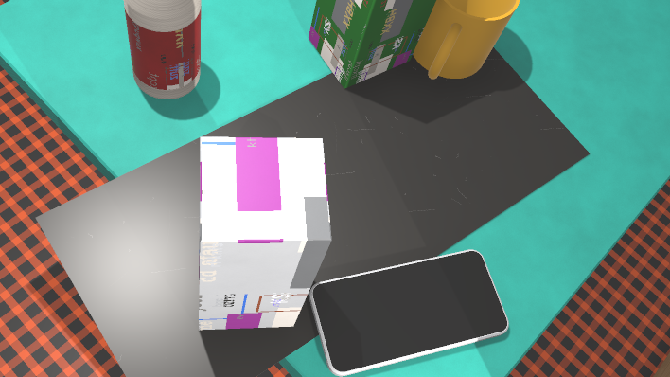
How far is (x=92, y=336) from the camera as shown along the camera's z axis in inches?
43.46

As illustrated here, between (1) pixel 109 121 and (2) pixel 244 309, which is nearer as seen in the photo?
(2) pixel 244 309

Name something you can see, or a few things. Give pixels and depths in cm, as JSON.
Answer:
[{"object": "box", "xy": [259, 229], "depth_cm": 38.8}, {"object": "phone", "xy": [406, 312], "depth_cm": 56.3}, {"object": "mug", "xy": [469, 34], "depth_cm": 63.0}, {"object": "bottle", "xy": [163, 19], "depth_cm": 52.8}]

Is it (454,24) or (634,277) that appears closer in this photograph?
(454,24)

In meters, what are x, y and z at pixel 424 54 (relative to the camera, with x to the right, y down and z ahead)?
(0.087, -0.131, 0.678)

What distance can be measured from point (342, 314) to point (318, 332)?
0.076 feet

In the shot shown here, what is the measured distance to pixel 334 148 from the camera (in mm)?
630

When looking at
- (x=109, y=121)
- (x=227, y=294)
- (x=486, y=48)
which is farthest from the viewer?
(x=486, y=48)

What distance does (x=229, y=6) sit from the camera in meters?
0.684

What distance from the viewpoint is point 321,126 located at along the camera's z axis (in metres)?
0.638

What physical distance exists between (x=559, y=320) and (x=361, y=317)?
2.672 feet

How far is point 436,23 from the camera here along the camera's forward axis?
63.9 centimetres

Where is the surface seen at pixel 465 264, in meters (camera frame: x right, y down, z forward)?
(0.110, 0.064, 0.591)

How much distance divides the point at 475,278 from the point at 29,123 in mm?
962

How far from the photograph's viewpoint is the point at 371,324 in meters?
0.553

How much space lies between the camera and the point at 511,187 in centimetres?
64.5

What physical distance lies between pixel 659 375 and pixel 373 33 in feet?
3.075

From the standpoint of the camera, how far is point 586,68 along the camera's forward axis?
730 mm
